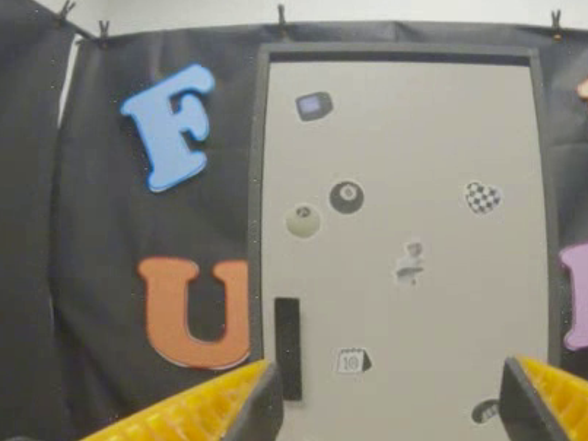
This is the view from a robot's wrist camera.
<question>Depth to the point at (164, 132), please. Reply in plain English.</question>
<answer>4.3 ft.</answer>
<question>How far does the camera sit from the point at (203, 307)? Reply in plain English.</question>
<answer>It's 4.0 ft away.</answer>
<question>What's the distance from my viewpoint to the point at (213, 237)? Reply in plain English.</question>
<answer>It's about 4.0 ft away.</answer>
